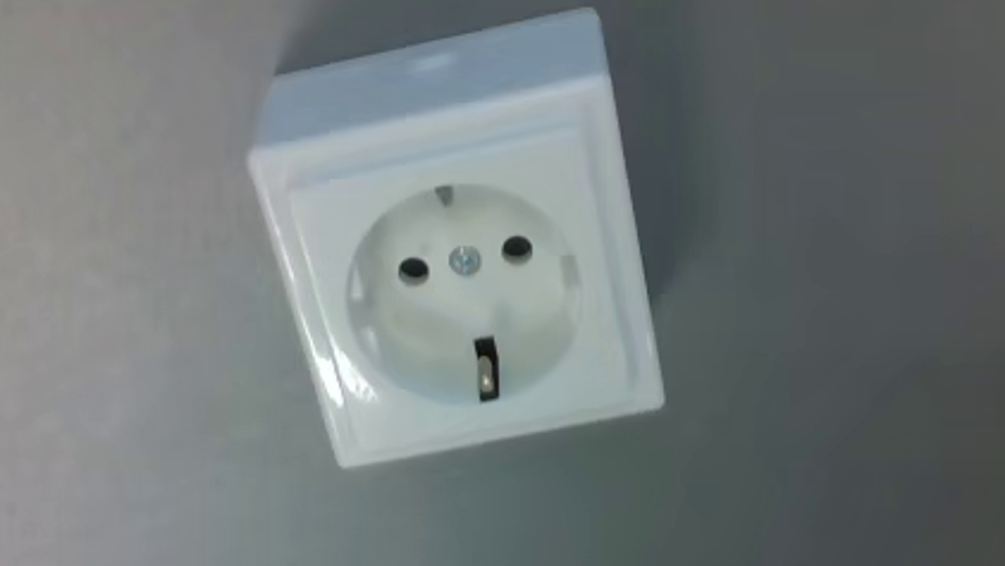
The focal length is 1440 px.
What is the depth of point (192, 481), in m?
0.31
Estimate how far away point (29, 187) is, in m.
0.28
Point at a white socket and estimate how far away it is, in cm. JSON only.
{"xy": [442, 182], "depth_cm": 23.1}
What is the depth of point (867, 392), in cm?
30.7
